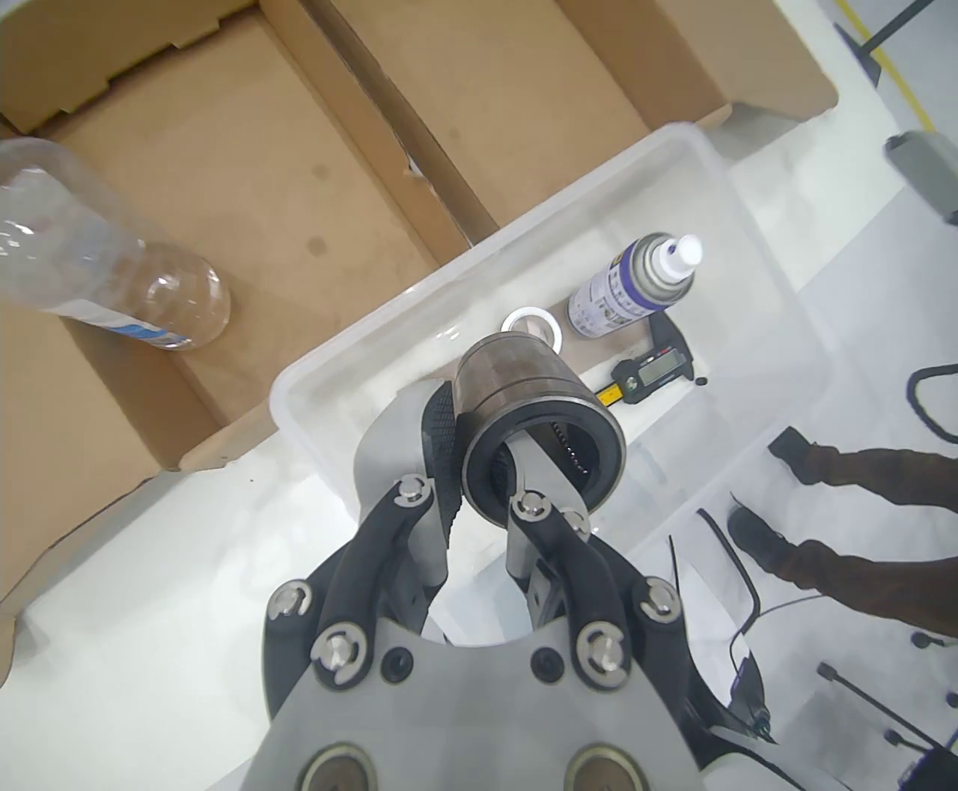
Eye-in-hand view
- Quick one: is the blue spray can under 8 cm wide? (yes/no)
- Yes.
- Which is nearer in depth, the digital caliper or the steel cylindrical bearing?
- The steel cylindrical bearing is nearer.
